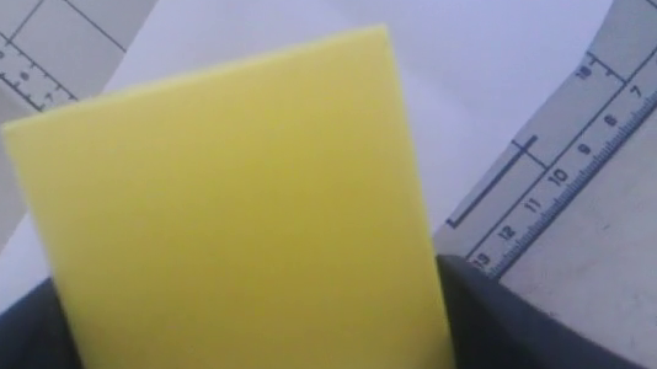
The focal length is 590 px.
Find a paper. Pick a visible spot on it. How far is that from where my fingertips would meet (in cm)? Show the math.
Where the fingertips would meet: at (254, 329), depth ≈ 12.1 cm
Paper: at (230, 214), depth ≈ 10.1 cm
Forward = object depth - fingertip depth = 10.1 - 12.1 = -2.0 cm
Right of the fingertips ≈ -0.4 cm
Down from the fingertips ≈ -2.4 cm
Straight-line distance = √(forward² + right² + down²) = √((-2.0)² + (-0.4)² + (-2.4)²) = 3.1 cm
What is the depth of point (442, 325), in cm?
10.5
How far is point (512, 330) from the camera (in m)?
0.089
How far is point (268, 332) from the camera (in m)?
0.096
